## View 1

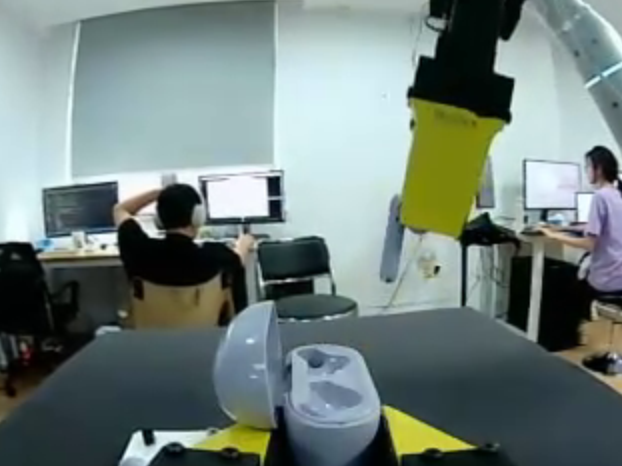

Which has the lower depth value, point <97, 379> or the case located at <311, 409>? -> The case located at <311, 409>.
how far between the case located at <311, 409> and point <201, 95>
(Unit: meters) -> 2.95 m.
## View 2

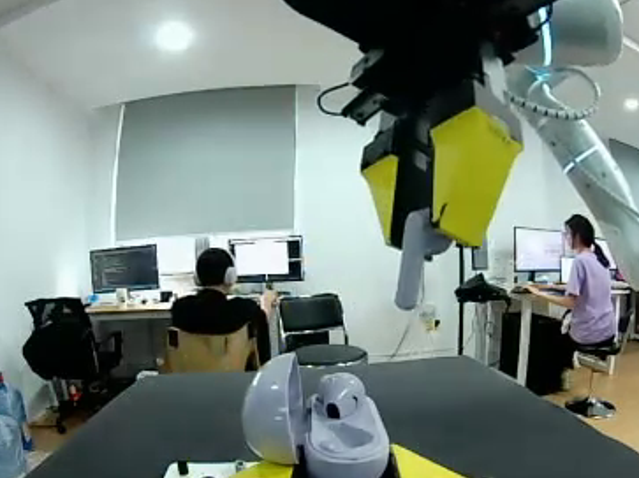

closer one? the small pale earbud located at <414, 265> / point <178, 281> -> The small pale earbud located at <414, 265>.
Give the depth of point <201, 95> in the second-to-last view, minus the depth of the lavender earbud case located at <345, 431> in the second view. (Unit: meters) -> 2.67 m.
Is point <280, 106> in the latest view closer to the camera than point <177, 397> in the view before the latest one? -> No.
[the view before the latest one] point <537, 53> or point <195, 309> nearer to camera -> Point <195, 309>.
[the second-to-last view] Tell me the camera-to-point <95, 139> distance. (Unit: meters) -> 2.70 m.
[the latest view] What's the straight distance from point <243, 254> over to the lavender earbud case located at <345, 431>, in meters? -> 2.58 m.
